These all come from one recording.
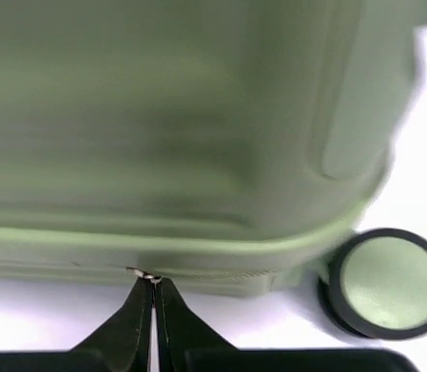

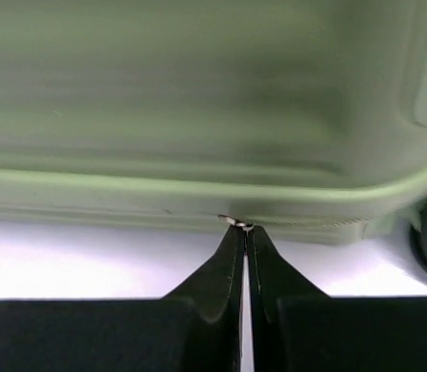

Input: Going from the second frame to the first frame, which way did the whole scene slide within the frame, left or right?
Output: left
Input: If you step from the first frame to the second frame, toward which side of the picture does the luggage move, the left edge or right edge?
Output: right edge
